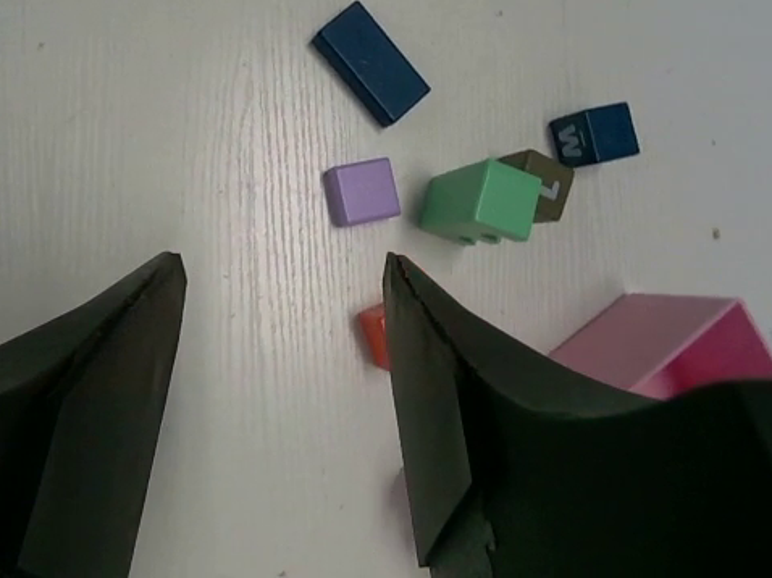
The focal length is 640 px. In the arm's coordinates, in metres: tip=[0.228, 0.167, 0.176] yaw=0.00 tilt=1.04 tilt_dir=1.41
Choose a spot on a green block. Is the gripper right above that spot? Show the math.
Green block: at (478, 202)
Spot straight below the gripper: (208, 278)
Gap right in the picture ≈ 0.110 m
Gap up in the picture ≈ 0.033 m
Picture right, in the arm's axes = (cos(yaw), sin(yaw)) = (cos(0.00), sin(0.00)) = (1.000, 0.000)
Picture up, in the arm's axes = (-sin(yaw), cos(yaw)) = (0.000, 1.000)
Move = gap right × picture right + gap up × picture up = 0.110 × (1.000, 0.000) + 0.033 × (0.000, 1.000) = (0.110, 0.033) m
Target = tip + move = (0.228, 0.167) + (0.110, 0.033) = (0.338, 0.200) m
Length of the move = √(0.110² + 0.033²) = 0.115 m
Lined up (within 0.02 m)? 0.115 ≥ 0.02, so no
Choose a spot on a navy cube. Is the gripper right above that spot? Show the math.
Navy cube: at (352, 41)
Spot straight below the gripper: (208, 278)
Gap right in the picture ≈ 0.067 m
Gap up in the picture ≈ 0.118 m
Picture right, in the arm's axes = (cos(yaw), sin(yaw)) = (cos(0.00), sin(0.00)) = (1.000, 0.000)
Picture up, in the arm's axes = (-sin(yaw), cos(yaw)) = (0.000, 1.000)
Move = gap right × picture right + gap up × picture up = 0.067 × (1.000, 0.000) + 0.118 × (0.000, 1.000) = (0.067, 0.118) m
Target = tip + move = (0.228, 0.167) + (0.067, 0.118) = (0.295, 0.285) m
Length of the move = √(0.067² + 0.118²) = 0.136 m
Lined up (within 0.02 m)? 0.136 ≥ 0.02, so no
